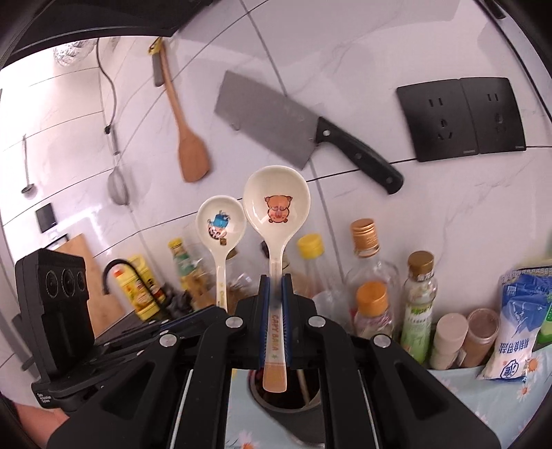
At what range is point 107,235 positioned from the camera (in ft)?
2.151

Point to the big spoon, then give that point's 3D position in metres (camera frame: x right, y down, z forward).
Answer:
(276,214), at (0.002, -0.009, 0.128)

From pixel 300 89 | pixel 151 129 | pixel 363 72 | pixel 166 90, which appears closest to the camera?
pixel 363 72

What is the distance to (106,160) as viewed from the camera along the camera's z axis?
64.3 cm

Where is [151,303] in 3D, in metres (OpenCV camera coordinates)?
(-0.481, 0.289, 0.698)

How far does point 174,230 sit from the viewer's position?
560 mm

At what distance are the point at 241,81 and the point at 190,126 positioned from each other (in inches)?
6.13

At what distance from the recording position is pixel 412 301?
0.213 meters

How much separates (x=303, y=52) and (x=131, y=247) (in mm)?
888

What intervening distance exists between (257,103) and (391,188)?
0.210 meters

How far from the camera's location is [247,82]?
0.255 metres

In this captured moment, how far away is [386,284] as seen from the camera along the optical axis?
0.226 metres

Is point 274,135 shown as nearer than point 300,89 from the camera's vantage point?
No

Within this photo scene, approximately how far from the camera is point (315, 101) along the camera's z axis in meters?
0.230

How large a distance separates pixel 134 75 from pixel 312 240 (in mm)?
672

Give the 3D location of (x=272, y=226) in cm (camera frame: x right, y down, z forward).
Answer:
(-0.1, -0.2, 12.9)

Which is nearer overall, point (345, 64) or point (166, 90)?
point (345, 64)

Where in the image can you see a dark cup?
(286,404)

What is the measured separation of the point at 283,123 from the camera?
25.6 centimetres
